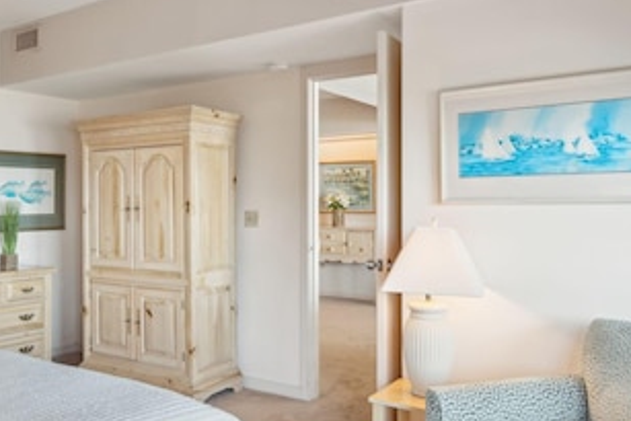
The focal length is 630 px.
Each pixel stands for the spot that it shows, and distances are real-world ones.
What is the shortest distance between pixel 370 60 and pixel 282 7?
2.63 ft

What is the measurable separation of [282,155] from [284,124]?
0.20 meters

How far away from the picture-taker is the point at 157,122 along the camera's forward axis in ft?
12.4

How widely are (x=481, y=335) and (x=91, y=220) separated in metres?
2.58

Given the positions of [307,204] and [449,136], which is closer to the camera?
[449,136]

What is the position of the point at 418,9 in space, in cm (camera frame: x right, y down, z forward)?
(43, -88, 288)

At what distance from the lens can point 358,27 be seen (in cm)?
318

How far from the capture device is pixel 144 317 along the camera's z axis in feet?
12.7

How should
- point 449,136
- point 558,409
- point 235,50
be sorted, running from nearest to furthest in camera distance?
point 558,409 < point 449,136 < point 235,50

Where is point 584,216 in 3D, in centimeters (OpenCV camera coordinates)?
(97, 2, 258)

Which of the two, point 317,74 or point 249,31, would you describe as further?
point 317,74

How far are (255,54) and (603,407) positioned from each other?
2421 mm

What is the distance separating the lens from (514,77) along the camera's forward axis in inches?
106

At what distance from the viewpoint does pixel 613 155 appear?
2531 mm

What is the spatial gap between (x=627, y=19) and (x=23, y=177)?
12.5 ft

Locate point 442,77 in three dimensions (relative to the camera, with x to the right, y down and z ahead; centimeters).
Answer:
(52, -57, 284)

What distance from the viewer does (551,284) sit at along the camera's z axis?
2638 mm

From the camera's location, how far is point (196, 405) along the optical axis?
5.25 ft

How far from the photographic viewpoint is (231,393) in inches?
159

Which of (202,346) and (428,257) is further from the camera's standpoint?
(202,346)

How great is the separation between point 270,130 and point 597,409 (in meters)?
2.48

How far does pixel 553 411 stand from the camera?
2.33m

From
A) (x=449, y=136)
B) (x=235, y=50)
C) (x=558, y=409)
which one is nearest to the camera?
(x=558, y=409)
